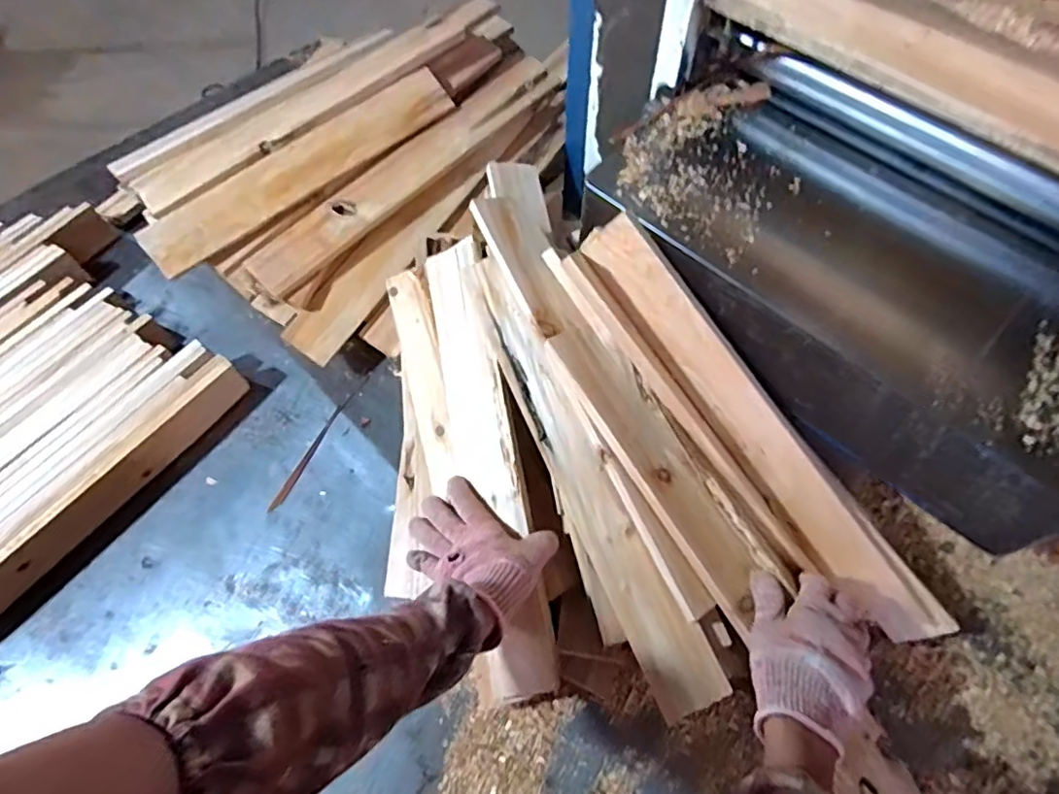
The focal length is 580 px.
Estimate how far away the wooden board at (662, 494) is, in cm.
57.3
